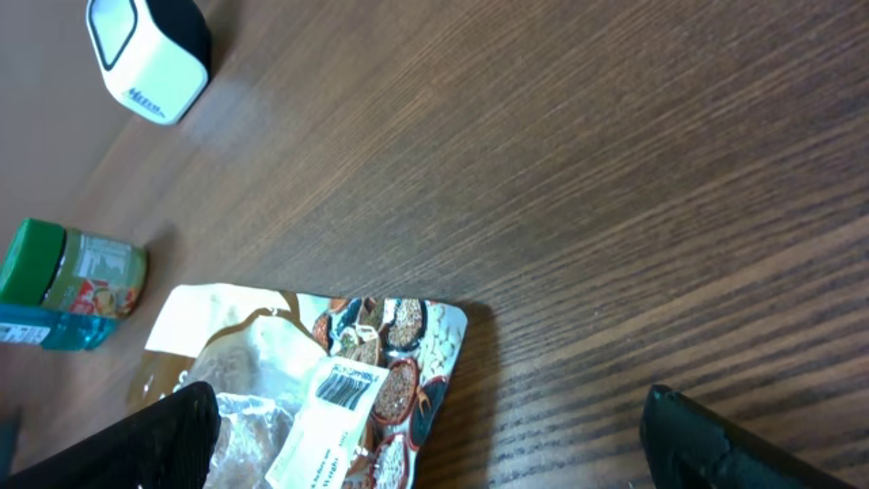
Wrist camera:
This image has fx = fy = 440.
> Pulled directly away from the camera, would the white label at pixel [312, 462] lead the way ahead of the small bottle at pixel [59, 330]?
No.
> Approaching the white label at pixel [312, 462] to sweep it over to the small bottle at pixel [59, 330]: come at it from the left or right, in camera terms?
Right.
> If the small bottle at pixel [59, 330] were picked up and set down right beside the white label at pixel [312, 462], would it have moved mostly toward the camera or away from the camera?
Toward the camera.
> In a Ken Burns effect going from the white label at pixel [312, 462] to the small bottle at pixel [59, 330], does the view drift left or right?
Left.
